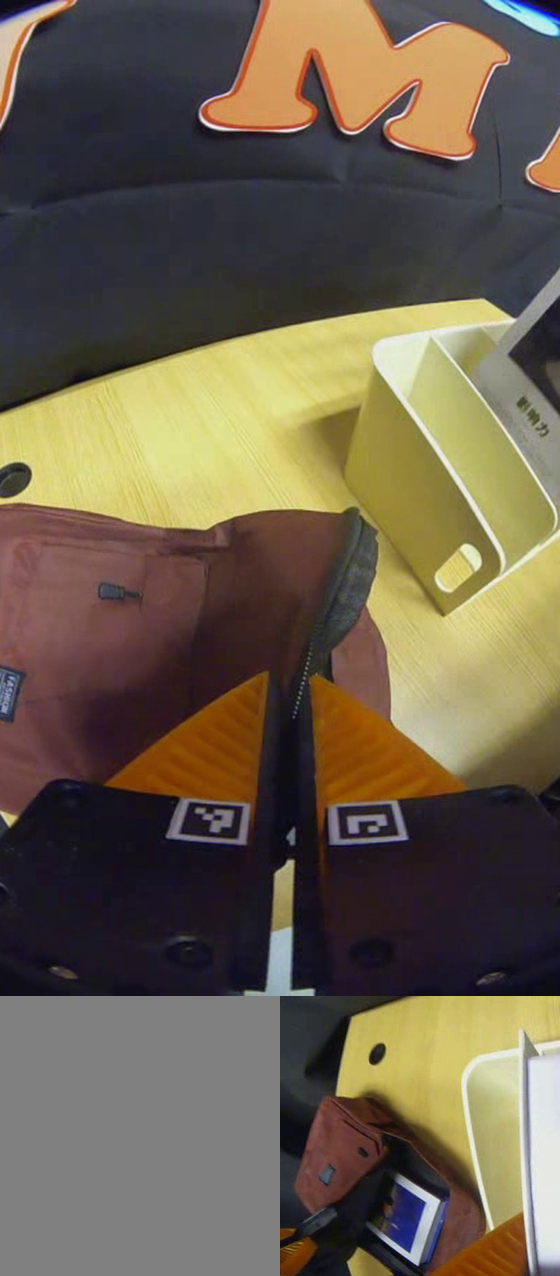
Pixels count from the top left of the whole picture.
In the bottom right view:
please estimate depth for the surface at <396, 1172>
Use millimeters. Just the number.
546
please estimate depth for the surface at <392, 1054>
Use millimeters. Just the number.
669
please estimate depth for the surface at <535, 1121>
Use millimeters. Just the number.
111
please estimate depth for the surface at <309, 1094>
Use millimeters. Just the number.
858
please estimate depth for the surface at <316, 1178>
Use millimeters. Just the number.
663
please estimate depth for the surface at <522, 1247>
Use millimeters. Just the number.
112
